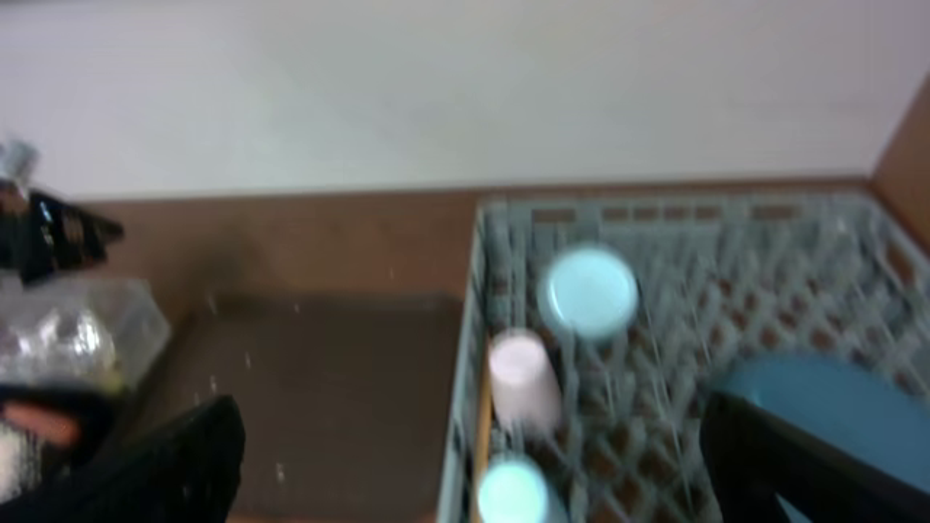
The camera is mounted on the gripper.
How far in the gripper's pointing direction does the pinkish-white cup at <525, 384> lie beyond the fingertips (centimeters)?
Answer: about 28.1 centimetres
is the pinkish-white cup at <525, 384> on the gripper's right side
Reply YES or NO.
Answer: YES
